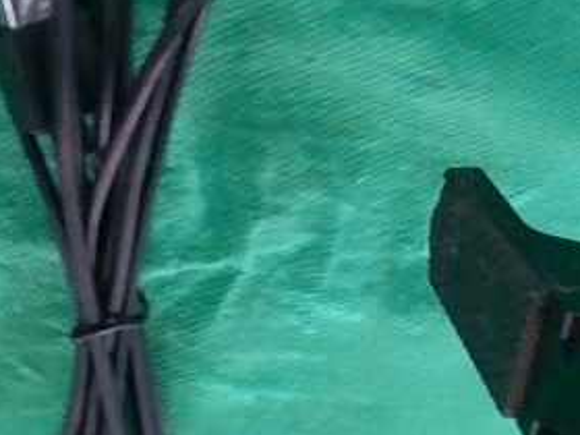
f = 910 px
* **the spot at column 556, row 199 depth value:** 0.18 metres
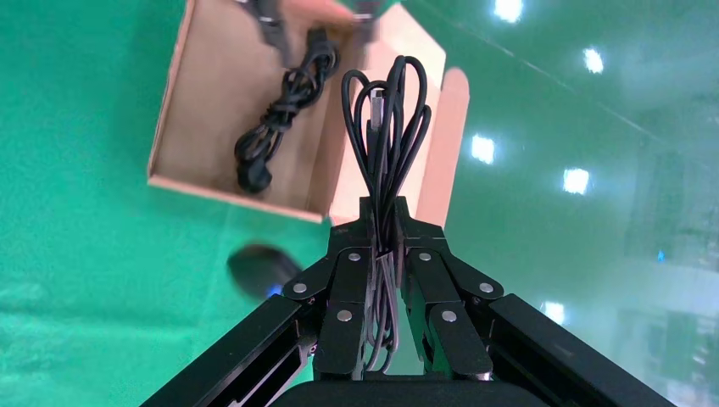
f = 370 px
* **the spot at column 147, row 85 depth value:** 0.36 metres
